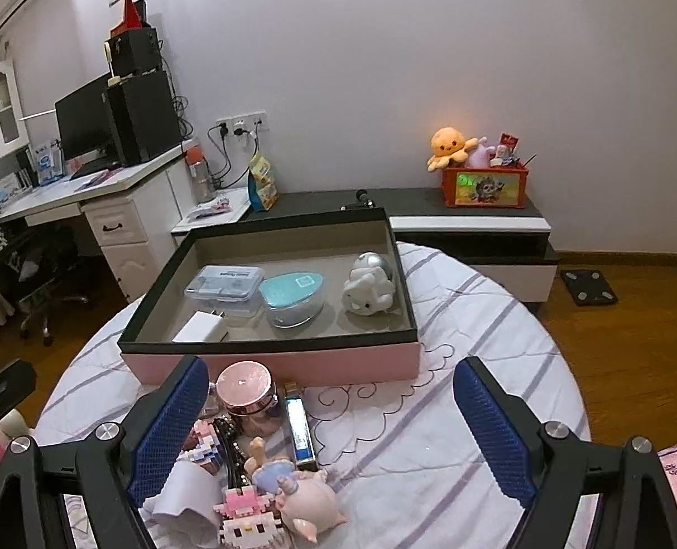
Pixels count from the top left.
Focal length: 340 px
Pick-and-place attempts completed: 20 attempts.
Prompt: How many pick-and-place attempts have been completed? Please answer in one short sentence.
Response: A total of 20 attempts have been completed.

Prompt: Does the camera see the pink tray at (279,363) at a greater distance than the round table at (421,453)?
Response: yes

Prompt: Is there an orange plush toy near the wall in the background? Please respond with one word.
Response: Yes

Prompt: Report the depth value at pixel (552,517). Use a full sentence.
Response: Along the camera's viewing axis, pixel (552,517) is 4.2 centimeters out.

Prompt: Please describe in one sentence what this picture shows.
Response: The picture shows a room in which a round table with a striped white cloth holds an open box of containers and an assortment of small toys, with a desk and a low cabinet behind it.

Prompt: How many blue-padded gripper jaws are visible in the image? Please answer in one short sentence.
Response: Two blue-padded gripper jaws are visible.

